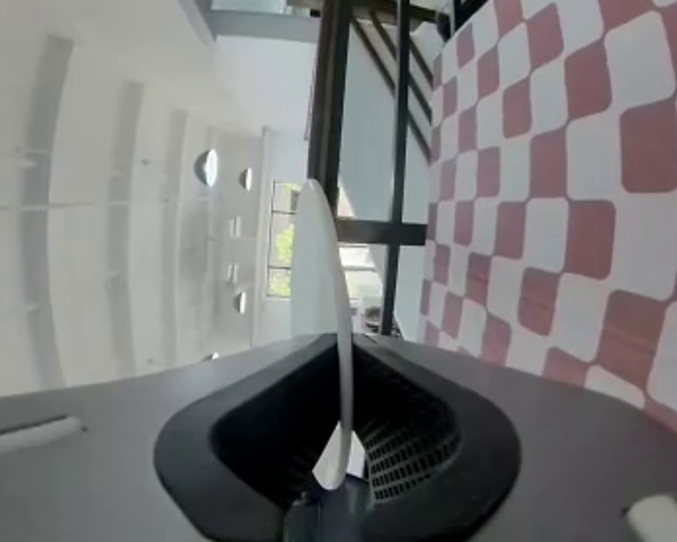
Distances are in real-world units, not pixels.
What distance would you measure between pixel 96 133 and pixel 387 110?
11.052 ft

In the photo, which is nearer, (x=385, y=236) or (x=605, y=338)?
(x=605, y=338)

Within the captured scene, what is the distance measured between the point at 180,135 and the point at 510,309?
5386mm

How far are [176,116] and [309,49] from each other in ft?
8.85

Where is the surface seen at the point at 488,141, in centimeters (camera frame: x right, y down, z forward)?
(24.9, -20.1, 41.6)

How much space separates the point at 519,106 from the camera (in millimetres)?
331

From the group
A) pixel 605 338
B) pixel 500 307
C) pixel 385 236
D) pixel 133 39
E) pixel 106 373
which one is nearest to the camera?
pixel 605 338

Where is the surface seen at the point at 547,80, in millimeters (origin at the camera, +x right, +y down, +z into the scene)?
(273, -226, 273)

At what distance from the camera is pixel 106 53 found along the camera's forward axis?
214.1 cm

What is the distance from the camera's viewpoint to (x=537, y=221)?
0.34 m

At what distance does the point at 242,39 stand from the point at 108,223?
286.0cm

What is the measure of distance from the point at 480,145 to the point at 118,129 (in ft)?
14.10

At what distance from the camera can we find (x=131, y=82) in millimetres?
2935

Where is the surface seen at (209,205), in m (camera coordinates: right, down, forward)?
(-2.554, -1.191, 5.483)

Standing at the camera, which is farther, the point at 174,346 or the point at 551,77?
the point at 174,346

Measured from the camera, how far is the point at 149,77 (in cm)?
285.7

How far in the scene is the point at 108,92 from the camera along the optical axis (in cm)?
261.3

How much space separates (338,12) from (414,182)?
150.8 centimetres

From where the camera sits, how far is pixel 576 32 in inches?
8.15

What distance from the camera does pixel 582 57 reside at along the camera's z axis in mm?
213

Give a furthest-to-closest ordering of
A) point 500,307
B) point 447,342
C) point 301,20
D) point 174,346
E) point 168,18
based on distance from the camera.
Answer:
point 174,346
point 301,20
point 168,18
point 447,342
point 500,307

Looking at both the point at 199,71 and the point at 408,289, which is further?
the point at 199,71

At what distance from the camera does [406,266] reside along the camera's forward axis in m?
2.05
